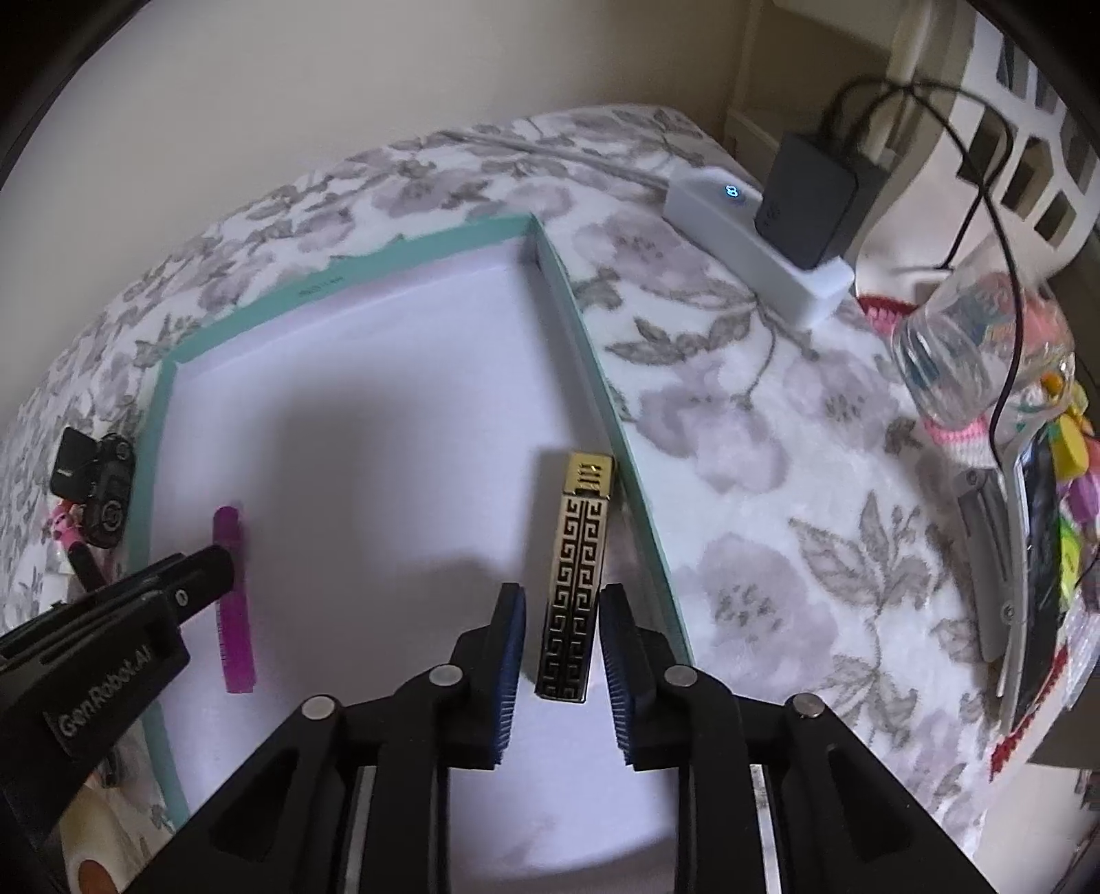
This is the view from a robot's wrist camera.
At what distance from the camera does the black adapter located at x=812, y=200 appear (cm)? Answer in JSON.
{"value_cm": 13.0}
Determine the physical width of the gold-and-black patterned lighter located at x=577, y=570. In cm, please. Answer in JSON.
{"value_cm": 1.5}
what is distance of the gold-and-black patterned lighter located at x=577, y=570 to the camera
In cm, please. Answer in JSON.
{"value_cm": 12.7}
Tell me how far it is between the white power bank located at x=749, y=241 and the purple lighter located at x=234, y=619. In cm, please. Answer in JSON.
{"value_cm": 29.8}
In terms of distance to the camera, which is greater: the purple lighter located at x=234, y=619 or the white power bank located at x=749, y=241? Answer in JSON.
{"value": "white power bank"}
